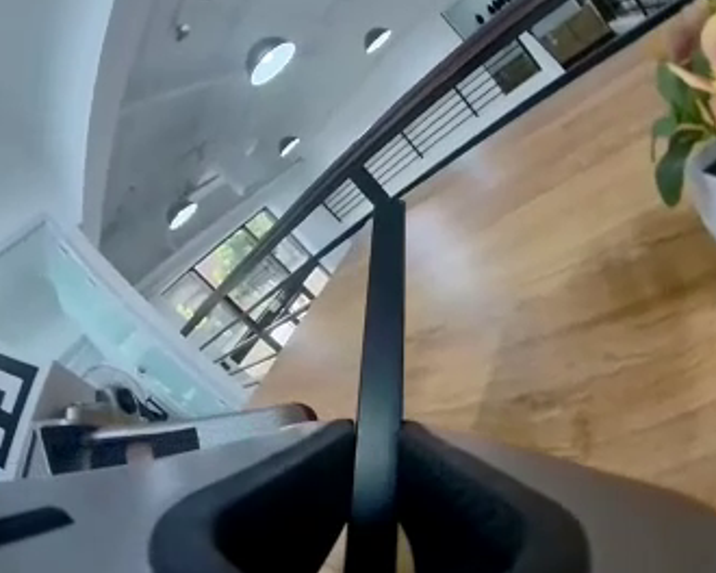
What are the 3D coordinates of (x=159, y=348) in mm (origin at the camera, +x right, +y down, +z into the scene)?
(-1526, 488, 2320)

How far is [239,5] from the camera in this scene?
284.0cm

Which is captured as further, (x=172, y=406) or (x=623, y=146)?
(x=172, y=406)

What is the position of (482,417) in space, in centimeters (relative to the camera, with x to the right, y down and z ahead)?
(8.5, 9.1, 20.9)

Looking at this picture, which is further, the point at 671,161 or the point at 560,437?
the point at 560,437

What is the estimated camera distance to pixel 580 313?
0.671 feet

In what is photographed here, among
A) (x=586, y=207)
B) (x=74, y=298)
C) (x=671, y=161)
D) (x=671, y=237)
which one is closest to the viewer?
(x=671, y=161)

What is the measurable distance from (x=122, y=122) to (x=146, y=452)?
4.284 m

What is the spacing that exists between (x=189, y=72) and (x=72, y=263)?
2.618 m

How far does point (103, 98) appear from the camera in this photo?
4.262ft

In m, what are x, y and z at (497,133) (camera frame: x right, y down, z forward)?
(0.341, -0.373, 0.709)

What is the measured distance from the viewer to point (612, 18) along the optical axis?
313.5cm

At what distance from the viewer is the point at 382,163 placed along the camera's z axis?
6.014 metres

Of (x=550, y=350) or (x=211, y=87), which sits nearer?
(x=550, y=350)

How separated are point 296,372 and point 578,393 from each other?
1.418 feet

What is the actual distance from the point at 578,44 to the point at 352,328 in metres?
5.955

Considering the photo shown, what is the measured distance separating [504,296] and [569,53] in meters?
5.881

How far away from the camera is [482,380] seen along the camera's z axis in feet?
0.768

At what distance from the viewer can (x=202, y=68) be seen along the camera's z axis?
3312 mm

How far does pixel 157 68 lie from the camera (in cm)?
278.4

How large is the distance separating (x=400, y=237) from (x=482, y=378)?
0.542 ft

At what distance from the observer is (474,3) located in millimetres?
4363

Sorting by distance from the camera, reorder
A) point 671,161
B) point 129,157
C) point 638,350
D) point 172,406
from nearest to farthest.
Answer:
1. point 671,161
2. point 638,350
3. point 172,406
4. point 129,157
